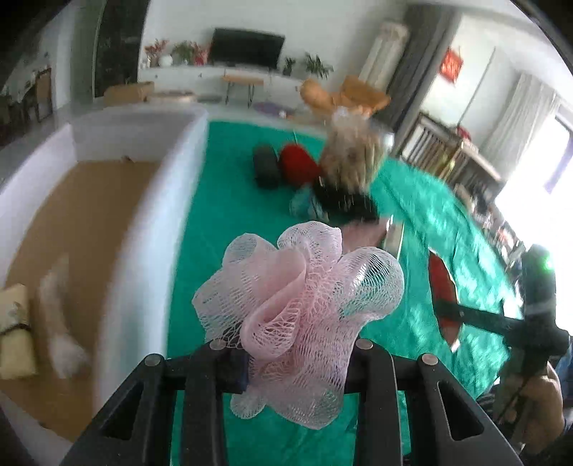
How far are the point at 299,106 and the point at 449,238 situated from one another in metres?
2.470

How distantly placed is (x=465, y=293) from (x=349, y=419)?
0.342m

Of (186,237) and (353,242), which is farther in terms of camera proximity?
(353,242)

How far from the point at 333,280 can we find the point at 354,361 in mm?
36

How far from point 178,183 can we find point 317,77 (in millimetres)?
2809

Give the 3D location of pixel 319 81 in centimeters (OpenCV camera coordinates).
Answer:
(37.2, -203.3, 216.9)

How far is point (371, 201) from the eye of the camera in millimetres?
327

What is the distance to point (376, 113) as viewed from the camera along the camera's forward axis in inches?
85.86

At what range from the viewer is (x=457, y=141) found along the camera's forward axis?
1.365 metres

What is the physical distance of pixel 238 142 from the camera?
422 millimetres

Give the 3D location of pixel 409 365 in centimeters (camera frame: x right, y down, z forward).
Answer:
(4.7, 4.7, 6.8)

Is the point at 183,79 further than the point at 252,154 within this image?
Yes

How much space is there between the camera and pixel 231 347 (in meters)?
0.081

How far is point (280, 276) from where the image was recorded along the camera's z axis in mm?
97

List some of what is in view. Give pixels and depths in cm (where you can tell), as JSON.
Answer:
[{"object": "pink mesh bath pouf", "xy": [304, 301]}, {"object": "green cloth", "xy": [222, 215], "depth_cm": 28.4}, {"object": "dark roll", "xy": [266, 166], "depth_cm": 32.6}, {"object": "white box", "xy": [158, 222], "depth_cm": 16.0}, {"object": "cream cushion", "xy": [14, 333]}, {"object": "red roll", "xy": [299, 167], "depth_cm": 33.6}]

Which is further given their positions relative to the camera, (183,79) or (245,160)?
(183,79)

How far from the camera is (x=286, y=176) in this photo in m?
0.350

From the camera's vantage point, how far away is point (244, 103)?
2170 millimetres
